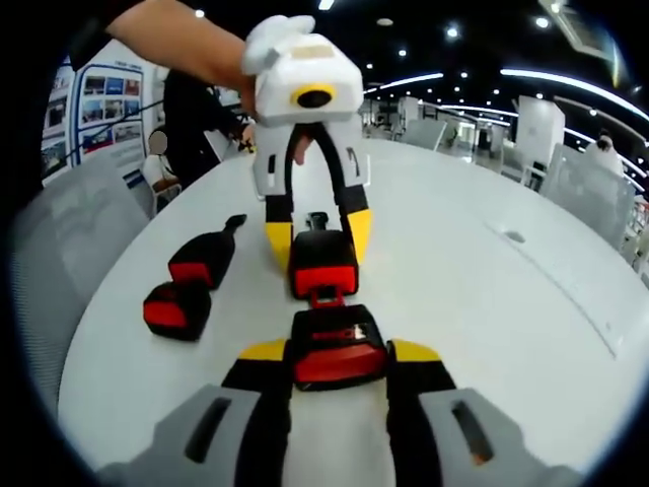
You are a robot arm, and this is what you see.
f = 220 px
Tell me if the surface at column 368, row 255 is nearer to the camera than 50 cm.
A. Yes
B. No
A
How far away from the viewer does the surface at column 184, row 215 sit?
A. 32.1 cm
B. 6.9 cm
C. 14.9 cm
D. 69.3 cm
A
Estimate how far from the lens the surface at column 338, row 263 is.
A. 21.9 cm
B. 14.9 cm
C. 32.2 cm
B
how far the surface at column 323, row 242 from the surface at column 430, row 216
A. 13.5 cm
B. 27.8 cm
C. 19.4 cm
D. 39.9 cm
C
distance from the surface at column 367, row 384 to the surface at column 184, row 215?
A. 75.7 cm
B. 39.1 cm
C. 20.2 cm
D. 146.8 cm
B
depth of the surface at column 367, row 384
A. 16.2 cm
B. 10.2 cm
B
